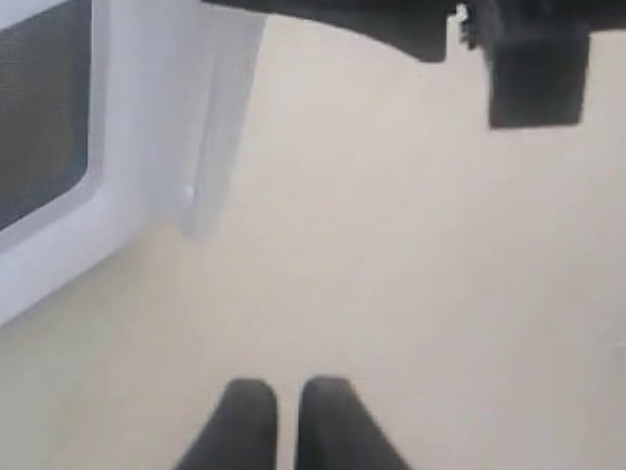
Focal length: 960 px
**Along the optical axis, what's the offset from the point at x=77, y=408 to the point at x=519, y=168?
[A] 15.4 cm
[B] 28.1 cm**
A

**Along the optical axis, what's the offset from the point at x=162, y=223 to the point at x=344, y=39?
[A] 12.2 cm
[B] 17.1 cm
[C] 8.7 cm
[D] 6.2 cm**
A

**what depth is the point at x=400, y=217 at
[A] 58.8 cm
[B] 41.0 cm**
A

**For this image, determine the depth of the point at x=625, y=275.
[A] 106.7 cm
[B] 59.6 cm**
B

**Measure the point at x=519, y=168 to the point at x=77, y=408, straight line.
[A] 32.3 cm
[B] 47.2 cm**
A

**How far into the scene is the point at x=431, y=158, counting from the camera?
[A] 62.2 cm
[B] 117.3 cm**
A

